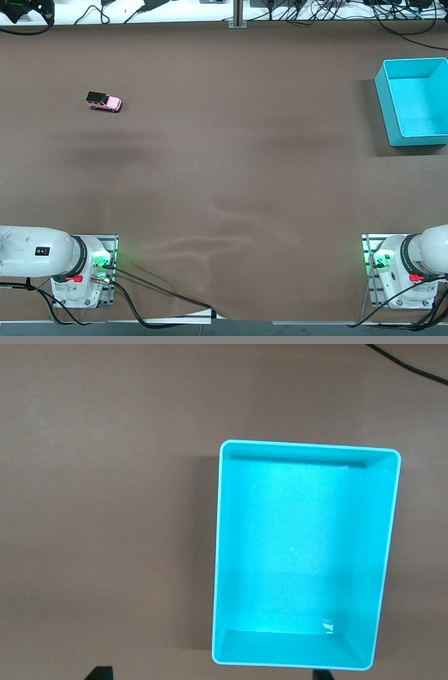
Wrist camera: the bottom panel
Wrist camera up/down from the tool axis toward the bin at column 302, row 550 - up
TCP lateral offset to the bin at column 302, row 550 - right by 123 millimeters
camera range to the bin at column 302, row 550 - 577 millimeters
